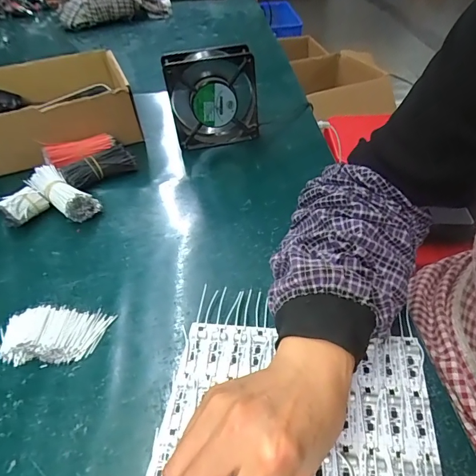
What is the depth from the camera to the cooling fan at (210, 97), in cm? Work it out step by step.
Edge pixels: (205, 48), (218, 146)
True size across the line of sight ≈ 14.0 cm
Size in the image = √((218 − 205)² + (146 − 48)²) = 99 px
Focal length ≈ 390 px
Distance from the camera = focal length × true size ÷ size in the image = 390 × 14.0 ÷ 99 = 55.2 cm
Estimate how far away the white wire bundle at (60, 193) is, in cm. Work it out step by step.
Edge pixels: (34, 169), (96, 215)
True size across the line of sight ≈ 9.4 cm
Size in the image = √((96 − 34)² + (215 − 169)²) = 77 px
Distance from the camera = focal length × true size ÷ size in the image = 390 × 9.4 ÷ 77 = 47.6 cm
